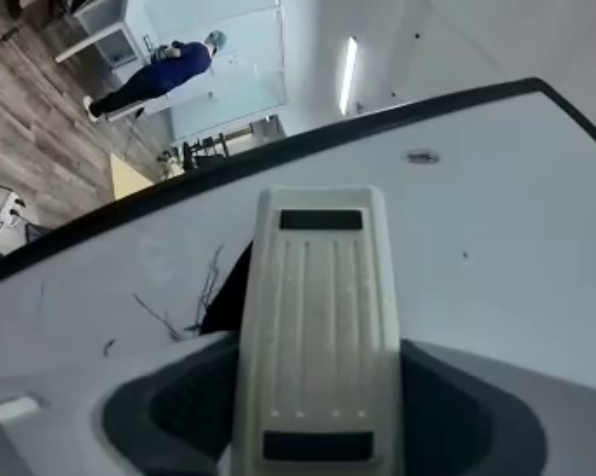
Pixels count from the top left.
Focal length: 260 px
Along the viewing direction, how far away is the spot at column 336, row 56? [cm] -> The range from the camera to the spot at column 336, row 56 is 400.0 cm.
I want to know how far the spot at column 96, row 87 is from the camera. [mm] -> The range from the camera to the spot at column 96, row 87 is 2365 mm.
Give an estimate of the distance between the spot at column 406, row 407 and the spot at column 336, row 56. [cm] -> A straight line from the spot at column 406, row 407 to the spot at column 336, row 56 would be 518.3 cm long.
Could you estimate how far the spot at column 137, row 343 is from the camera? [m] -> From where the picture was taken, the spot at column 137, row 343 is about 0.129 m away.
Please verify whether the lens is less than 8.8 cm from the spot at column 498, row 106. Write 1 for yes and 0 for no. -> 0
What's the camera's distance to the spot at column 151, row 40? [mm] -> From where the picture was taken, the spot at column 151, row 40 is about 2420 mm away.
